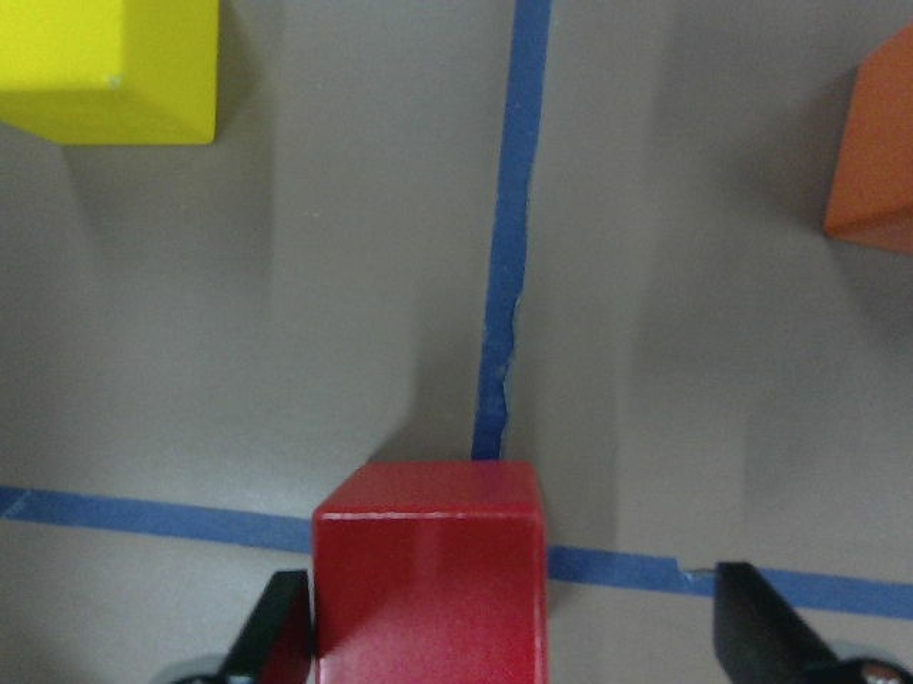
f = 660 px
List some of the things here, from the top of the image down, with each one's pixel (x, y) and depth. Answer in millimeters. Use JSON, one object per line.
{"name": "yellow cube", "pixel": [73, 71], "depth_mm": 142}
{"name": "orange cube", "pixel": [870, 203], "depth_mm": 154}
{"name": "red cube", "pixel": [427, 573], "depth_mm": 138}

